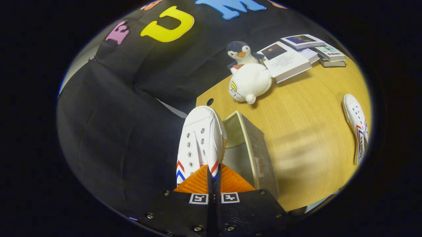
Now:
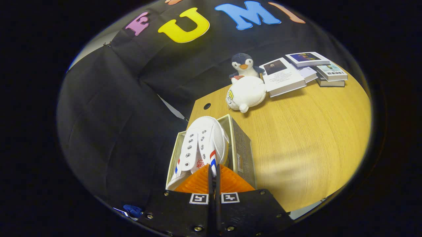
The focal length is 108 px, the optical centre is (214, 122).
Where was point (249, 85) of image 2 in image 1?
[251, 73]
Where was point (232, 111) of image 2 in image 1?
[238, 103]
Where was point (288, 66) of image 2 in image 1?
[288, 49]
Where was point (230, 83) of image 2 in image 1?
[230, 73]
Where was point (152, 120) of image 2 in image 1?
[157, 126]
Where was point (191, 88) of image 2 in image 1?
[190, 86]
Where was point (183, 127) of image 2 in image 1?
hidden
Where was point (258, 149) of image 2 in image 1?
[276, 142]
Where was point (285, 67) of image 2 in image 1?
[284, 50]
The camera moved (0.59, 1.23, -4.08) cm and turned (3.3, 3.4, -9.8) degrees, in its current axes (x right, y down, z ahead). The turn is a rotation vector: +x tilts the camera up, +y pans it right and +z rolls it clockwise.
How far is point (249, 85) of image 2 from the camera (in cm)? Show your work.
Same point in image 1: (251, 73)
Lens distortion: too large to triangulate
Depth by eye ≈ 39.5 cm
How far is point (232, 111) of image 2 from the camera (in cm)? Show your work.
Same point in image 1: (238, 103)
Lens distortion: small
With the camera's turn undone = (238, 103) rotated by (-3.3, -3.4, 9.8) degrees = (234, 113)
Shift in x = 234 - 232 = 2 px, too small to triangulate
Depth by eye ≈ 52.6 cm
